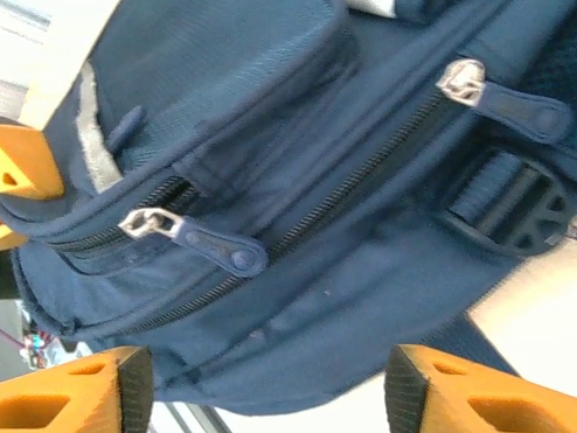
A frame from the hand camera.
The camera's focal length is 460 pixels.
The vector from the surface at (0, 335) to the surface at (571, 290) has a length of 0.625 m.
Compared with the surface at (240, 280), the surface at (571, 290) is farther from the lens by 0.033 m.
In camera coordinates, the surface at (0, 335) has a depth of 0.572 m.
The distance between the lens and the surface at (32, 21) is 0.634 m.
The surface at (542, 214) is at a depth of 0.149 m.
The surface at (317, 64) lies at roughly 0.155 m from the camera.
